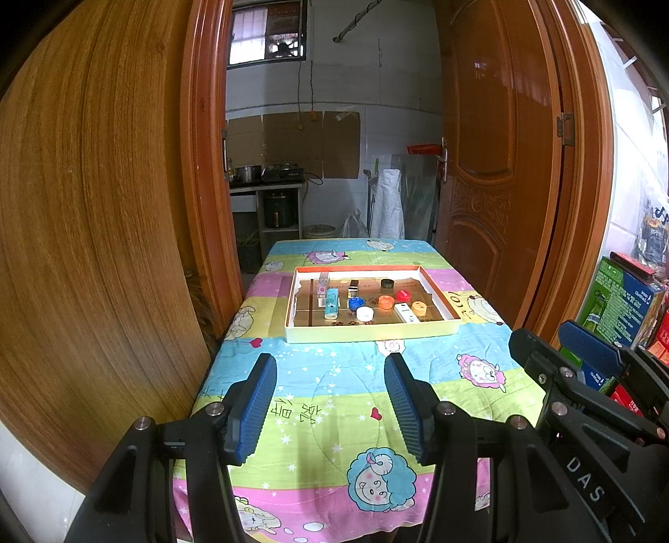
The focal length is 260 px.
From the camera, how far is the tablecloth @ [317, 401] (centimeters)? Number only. 30.8
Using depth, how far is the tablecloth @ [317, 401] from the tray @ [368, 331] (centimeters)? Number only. 14.3
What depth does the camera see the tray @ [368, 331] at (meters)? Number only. 0.402
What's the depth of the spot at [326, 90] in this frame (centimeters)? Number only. 183.6
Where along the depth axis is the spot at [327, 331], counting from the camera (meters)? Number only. 0.398
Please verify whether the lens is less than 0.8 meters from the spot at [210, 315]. yes
